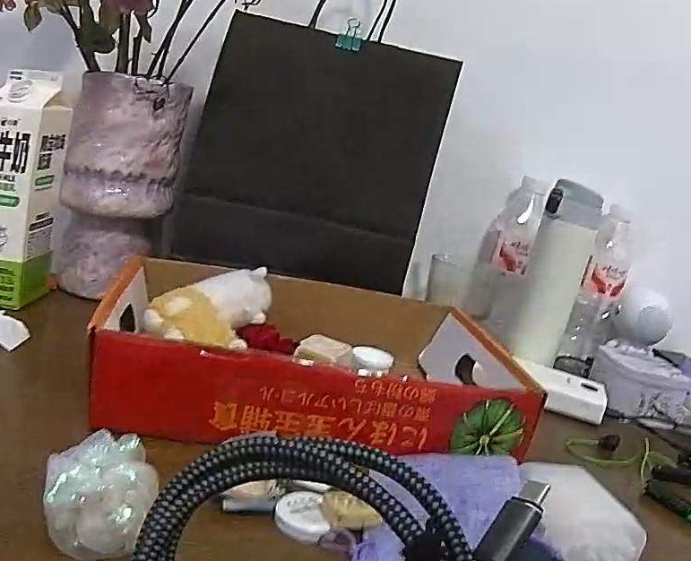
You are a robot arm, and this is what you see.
[request] What's the camera depth reading for pixel (x=405, y=312)? Use mm. Format: JSON
[reply] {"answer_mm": 686}
[request] What's the camera depth reading for pixel (x=241, y=318)? Use mm. Format: JSON
[reply] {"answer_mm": 593}
[request] What's the camera depth reading for pixel (x=323, y=129)? Use mm. Format: JSON
[reply] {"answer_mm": 693}
[request] What's the camera depth reading for pixel (x=445, y=253)? Use mm. Format: JSON
[reply] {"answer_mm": 846}
[request] What's the camera depth reading for pixel (x=267, y=50)? Use mm. Format: JSON
[reply] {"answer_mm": 674}
[request] What's the camera depth reading for pixel (x=100, y=446)? Use mm. Format: JSON
[reply] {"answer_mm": 311}
[request] Could you estimate how far pixel (x=653, y=351) is from the camera? Use mm. Format: JSON
[reply] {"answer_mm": 876}
